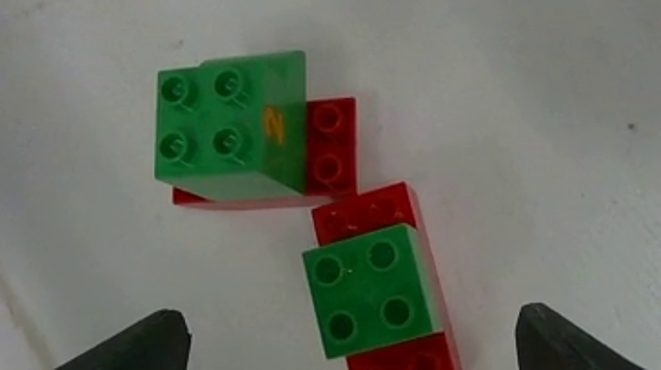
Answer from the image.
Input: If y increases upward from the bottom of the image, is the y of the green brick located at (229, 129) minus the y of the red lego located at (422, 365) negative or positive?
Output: Positive.
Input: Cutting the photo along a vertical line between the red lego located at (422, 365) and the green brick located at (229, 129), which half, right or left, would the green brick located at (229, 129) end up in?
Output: Left.
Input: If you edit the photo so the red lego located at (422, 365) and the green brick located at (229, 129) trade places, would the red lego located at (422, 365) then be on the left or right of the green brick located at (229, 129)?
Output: Left.
